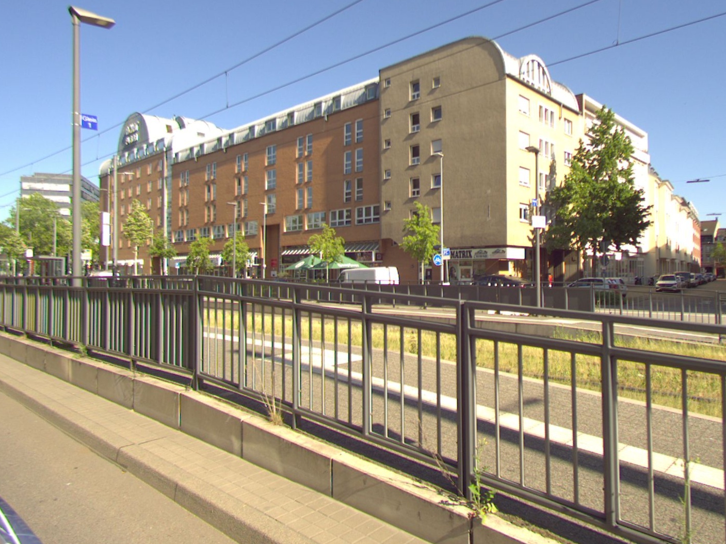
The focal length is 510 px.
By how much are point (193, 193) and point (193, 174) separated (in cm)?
260

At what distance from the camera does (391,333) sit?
1327 cm

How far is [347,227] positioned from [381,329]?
123 ft

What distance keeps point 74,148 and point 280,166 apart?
52.3 metres

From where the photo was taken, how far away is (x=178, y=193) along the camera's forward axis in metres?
77.3

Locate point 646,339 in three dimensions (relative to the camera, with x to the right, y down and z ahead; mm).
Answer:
(5659, 1305, 9843)

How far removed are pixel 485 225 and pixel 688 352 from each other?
97.5 ft

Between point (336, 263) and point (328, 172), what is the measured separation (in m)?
12.7

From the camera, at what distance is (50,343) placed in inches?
306

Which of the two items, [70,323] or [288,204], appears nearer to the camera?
[70,323]

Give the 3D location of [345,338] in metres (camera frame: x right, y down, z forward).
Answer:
(-0.37, 1.42, 11.48)

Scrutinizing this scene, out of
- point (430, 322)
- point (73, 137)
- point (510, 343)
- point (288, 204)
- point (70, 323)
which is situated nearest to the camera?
point (70, 323)

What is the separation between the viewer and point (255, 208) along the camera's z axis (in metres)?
62.5

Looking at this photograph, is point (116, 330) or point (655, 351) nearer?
point (116, 330)

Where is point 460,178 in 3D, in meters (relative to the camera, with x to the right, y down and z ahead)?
(7.71, -7.18, 39.79)

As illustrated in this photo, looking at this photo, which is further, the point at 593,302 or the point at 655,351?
the point at 593,302

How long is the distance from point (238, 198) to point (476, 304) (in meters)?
54.0

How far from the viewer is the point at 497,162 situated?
37.3 meters

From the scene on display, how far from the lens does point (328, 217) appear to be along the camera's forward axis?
173 feet

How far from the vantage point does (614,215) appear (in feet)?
116

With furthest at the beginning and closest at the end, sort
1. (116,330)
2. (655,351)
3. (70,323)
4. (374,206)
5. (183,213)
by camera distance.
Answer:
(183,213) > (374,206) > (655,351) > (70,323) > (116,330)

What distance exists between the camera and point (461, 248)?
39.7 meters

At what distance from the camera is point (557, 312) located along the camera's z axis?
44.9ft
